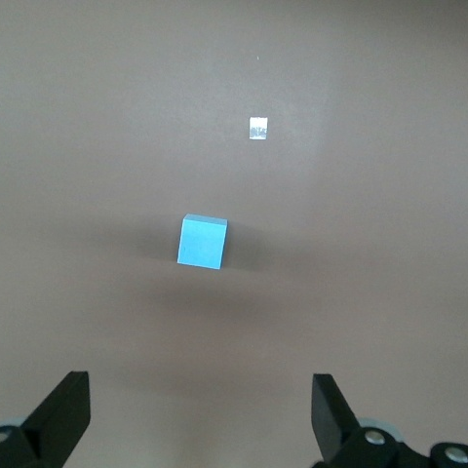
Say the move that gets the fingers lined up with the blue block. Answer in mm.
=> 23 mm left and 26 mm up.
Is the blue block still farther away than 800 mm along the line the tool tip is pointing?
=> No.
